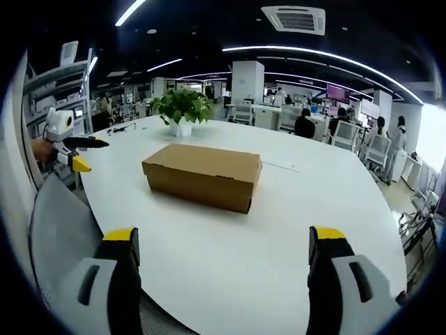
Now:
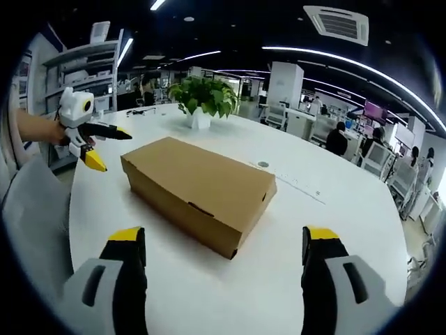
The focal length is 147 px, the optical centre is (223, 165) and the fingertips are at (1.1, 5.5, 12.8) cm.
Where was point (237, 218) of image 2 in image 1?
[247, 177]
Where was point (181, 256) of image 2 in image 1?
[208, 219]
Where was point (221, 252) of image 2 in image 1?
[238, 210]
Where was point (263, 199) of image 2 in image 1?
[257, 167]
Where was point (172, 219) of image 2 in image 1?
[195, 198]
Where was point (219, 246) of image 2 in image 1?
[236, 204]
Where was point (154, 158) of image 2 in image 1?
[173, 158]
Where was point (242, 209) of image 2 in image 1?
[246, 172]
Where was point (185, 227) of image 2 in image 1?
[206, 200]
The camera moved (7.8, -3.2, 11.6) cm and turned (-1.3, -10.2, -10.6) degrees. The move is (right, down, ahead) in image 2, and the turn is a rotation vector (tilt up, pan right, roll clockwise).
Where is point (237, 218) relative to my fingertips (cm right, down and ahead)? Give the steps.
Same point in image 1: (247, 177)
Lens distortion: small
Corrected for the turn = (247, 177) rotated by (1.3, 10.2, 10.6) degrees = (272, 181)
Parallax in y = 181 - 218 = -37 px
Pixels from centre = 181 - 165 = 16 px
Depth = (focal length × move down - pixels from centre × move ahead) / parallax = (147 × (-3.2) - 16 × 11.6) / (-37) = (-470.4 - 185.6) / (-37) = -656 / (-37) = 17.7 cm
Right of the camera ≈ 1.8 cm
Down from the camera ≈ 6.8 cm
Offset = (right, down, depth) - fingertips = (1.8, 6.8, 17.7) - (1.1, 5.5, 12.8) = (0.7, 1.3, 4.9) cm
Between the fingers? no
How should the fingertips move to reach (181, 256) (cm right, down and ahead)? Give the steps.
Same point in image 1: (208, 219)
Lens distortion: too large to triangulate
Estimated depth ≈ 19.7 cm
Right of the camera ≈ -6.7 cm
Down from the camera ≈ 14.7 cm
Offset = (right, down, depth) - fingertips = (-6.7, 14.7, 19.7) - (1.1, 5.5, 12.8) = (-7.8, 9.2, 6.9) cm
Between the fingers? no
